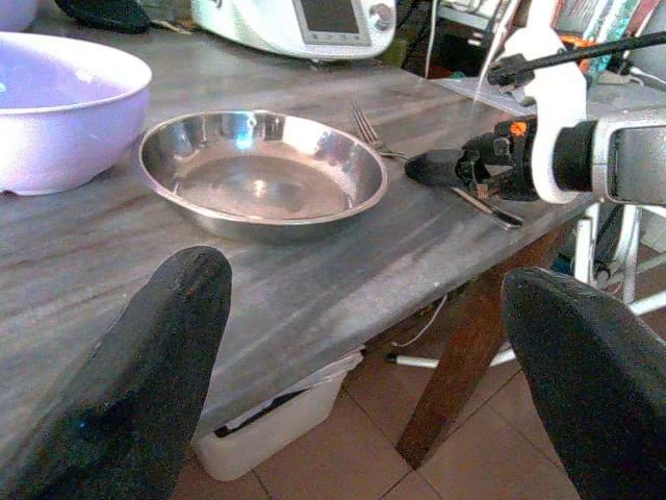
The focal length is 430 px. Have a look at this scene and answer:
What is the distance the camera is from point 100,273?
0.20 m

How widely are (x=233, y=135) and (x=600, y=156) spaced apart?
0.24m

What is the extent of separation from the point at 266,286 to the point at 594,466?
167 millimetres

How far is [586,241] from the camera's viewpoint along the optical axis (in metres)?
0.82

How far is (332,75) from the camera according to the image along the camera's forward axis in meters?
0.56

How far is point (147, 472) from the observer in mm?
63

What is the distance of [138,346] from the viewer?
0.06 metres

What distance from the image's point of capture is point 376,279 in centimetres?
23.6

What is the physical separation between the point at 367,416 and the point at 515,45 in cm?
86.2

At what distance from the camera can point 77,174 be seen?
231 mm

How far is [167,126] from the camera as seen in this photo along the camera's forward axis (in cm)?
27.3

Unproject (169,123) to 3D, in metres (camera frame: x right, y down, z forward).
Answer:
(-0.110, -0.082, 0.276)

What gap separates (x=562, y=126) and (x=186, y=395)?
0.842 ft

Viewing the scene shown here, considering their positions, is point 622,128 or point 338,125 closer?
point 622,128

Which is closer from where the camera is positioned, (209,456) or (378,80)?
(378,80)

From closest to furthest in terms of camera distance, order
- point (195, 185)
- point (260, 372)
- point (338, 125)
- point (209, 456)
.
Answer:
point (260, 372)
point (195, 185)
point (338, 125)
point (209, 456)

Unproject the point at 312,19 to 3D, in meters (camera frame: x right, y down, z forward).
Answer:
(-0.034, -0.309, 0.566)

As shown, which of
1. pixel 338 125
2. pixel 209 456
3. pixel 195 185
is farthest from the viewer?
pixel 209 456

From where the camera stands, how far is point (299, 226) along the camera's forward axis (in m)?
0.23

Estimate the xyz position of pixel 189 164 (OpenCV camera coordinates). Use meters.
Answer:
(-0.098, -0.056, 0.279)

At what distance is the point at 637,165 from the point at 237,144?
0.25m

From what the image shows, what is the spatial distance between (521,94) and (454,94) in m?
0.36

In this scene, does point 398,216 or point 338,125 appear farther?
point 338,125
